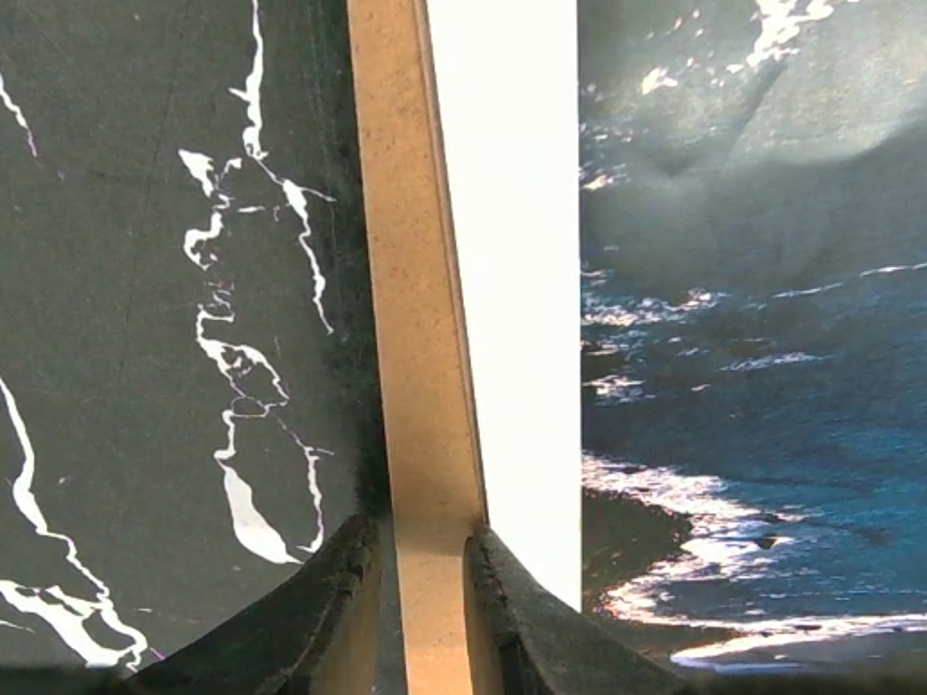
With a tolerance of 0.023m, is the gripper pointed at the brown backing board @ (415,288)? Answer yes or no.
no
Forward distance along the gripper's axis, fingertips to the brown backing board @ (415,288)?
0.4in
